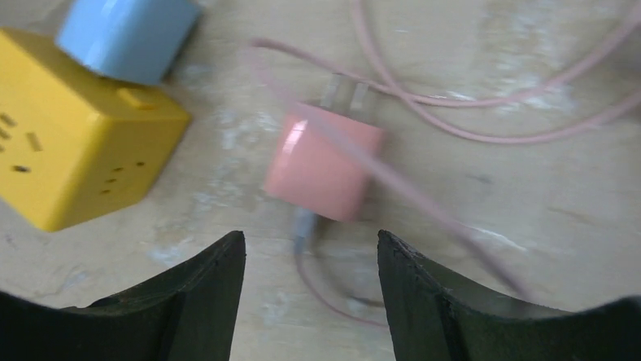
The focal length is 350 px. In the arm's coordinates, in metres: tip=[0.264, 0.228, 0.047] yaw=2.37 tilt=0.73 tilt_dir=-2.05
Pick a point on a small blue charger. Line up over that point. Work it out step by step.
Small blue charger: pixel (130, 19)
Spot straight below the gripper: (326, 225)
Gap right in the image: about -0.065 m
Gap up in the image: about 0.089 m
Image right, in the arm's axes = (cos(yaw), sin(yaw)) = (cos(2.37), sin(2.37)) = (-0.717, 0.697)
Image up, in the arm's axes = (-sin(yaw), cos(yaw)) = (-0.697, -0.717)
Move = gap right * image right + gap up * image up = -0.065 * (-0.717, 0.697) + 0.089 * (-0.697, -0.717) = (-0.015, -0.109) m
Goal = tip + move = (0.264, 0.228) + (-0.015, -0.109) = (0.249, 0.119) m
Distance to move = sqrt((-0.015)^2 + (-0.109)^2) = 0.110 m
Lined up before moving (within 0.02 m)? 0.110 >= 0.02, so no
